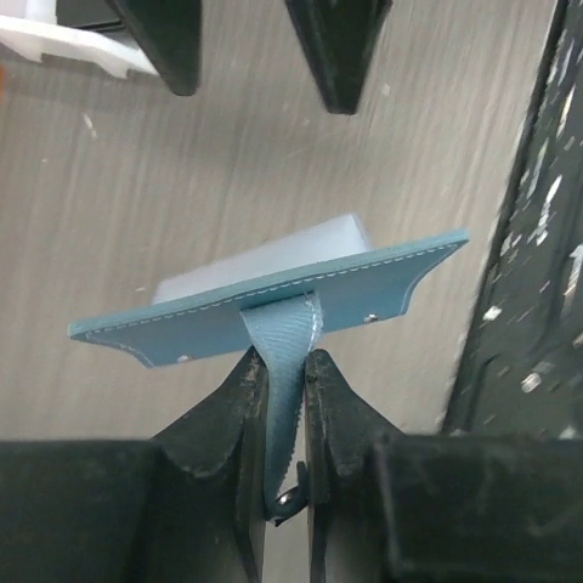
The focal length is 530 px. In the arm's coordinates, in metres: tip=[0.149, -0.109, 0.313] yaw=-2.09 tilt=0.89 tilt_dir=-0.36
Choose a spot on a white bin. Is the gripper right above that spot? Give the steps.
White bin: at (73, 45)
Where the gripper would land: (284, 357)
Gap right in the image ≈ -0.218 m
Gap up in the image ≈ 0.216 m
Image right, in the arm's axes = (cos(yaw), sin(yaw)) = (cos(-2.09), sin(-2.09)) = (-0.496, -0.868)
Image up, in the arm's axes = (-sin(yaw), cos(yaw)) = (0.868, -0.496)
Move = gap right × image right + gap up × image up = -0.218 × (-0.496, -0.868) + 0.216 × (0.868, -0.496) = (0.296, 0.082) m
Goal = tip + move = (0.149, -0.109) + (0.296, 0.082) = (0.445, -0.027) m
Length of the move = √(0.296² + 0.082²) = 0.307 m
Lined up (within 0.02 m)? 0.307 ≥ 0.02, so no
